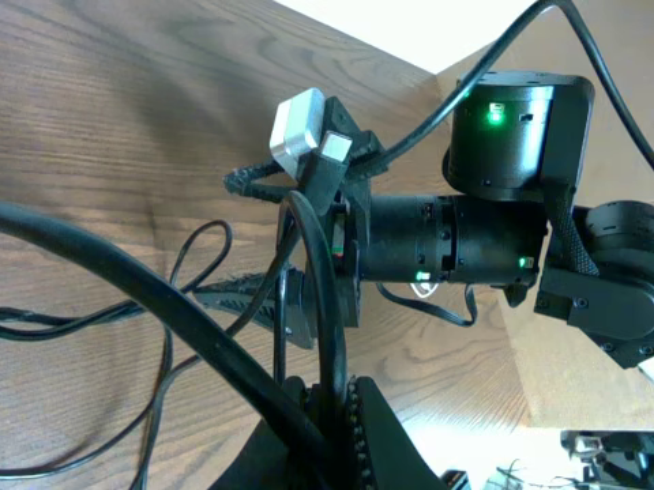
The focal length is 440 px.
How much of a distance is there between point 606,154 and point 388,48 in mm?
459

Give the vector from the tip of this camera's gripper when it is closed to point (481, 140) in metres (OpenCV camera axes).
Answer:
(0.082, -0.089, 0.137)

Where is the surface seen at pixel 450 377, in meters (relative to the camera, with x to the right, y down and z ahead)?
(0.207, 0.223, 0.741)

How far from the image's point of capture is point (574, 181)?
22.9 cm

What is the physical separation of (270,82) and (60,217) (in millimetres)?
334

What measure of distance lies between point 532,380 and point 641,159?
488mm

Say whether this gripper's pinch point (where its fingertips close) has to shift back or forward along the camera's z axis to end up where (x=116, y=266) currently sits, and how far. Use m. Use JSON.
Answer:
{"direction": "back", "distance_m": 0.021}

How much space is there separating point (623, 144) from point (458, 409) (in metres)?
0.56

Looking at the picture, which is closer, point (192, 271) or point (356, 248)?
point (356, 248)

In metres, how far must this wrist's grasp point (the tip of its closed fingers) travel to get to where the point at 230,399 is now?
0.36

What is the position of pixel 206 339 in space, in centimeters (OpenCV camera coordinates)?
(-2.0, 1.6, 7.4)

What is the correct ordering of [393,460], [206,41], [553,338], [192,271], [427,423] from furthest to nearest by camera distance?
[553,338], [427,423], [206,41], [192,271], [393,460]

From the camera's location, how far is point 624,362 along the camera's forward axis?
245 mm

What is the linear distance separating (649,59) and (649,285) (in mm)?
759

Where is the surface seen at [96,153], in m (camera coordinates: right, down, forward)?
(-0.204, -0.081, 0.390)

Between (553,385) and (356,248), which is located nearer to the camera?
(356,248)

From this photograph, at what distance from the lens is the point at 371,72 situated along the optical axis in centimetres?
80.6

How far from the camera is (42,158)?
0.36 meters

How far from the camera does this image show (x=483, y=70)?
226 millimetres

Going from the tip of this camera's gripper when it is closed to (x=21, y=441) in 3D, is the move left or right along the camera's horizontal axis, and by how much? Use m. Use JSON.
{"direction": "left", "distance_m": 0.209}

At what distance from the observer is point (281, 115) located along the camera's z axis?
8.77 inches

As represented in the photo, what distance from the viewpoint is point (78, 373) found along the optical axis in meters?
0.34

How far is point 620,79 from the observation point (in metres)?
0.79

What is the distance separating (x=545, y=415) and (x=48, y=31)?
1050 mm

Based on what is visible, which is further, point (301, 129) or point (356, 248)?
point (356, 248)

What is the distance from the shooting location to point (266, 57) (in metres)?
0.60

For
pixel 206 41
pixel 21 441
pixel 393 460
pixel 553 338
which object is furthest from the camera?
pixel 553 338
